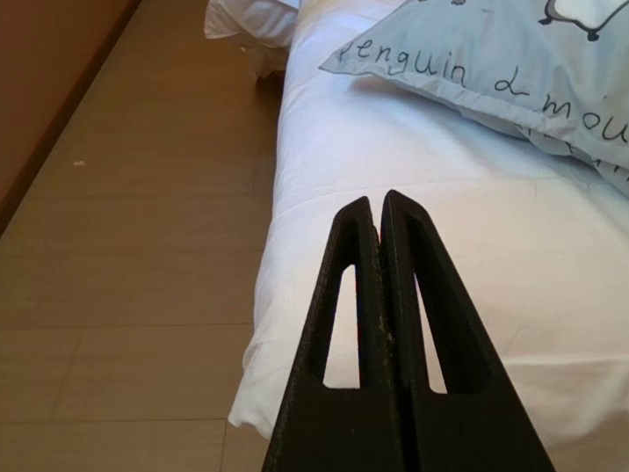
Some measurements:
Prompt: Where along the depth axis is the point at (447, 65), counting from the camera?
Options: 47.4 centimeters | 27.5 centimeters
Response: 47.4 centimeters

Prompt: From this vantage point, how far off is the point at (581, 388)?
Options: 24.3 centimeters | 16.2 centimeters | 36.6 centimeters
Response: 36.6 centimeters

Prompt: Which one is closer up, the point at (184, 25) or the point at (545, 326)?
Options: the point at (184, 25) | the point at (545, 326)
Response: the point at (545, 326)

